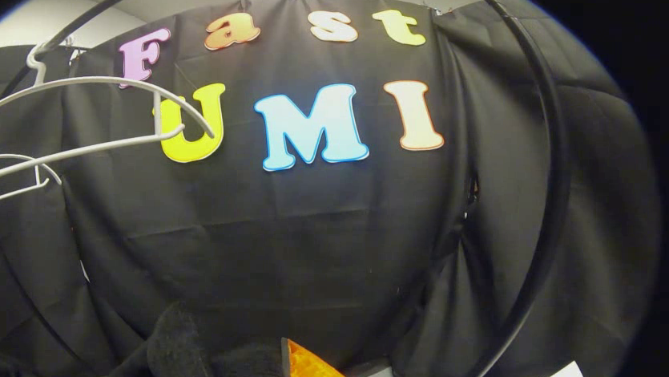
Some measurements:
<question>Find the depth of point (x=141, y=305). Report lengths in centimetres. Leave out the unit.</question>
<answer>75.9</answer>
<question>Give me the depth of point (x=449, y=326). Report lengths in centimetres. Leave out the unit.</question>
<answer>78.8</answer>
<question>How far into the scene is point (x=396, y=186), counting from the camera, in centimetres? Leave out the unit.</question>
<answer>83.3</answer>
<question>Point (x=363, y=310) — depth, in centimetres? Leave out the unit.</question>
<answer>85.2</answer>
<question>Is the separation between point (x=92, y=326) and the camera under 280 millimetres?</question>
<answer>no</answer>
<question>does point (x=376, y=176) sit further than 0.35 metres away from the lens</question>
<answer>yes</answer>
